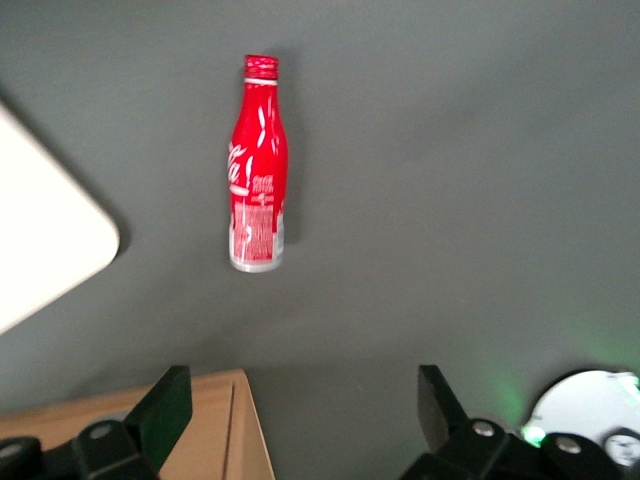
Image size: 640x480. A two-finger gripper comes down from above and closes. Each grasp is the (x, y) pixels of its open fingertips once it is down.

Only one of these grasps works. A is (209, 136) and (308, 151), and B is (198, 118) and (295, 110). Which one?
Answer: A

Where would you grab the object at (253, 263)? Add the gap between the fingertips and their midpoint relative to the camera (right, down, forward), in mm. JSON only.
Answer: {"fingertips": [[217, 164], [298, 169]], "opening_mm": 72, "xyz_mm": [-60, -67, 350]}

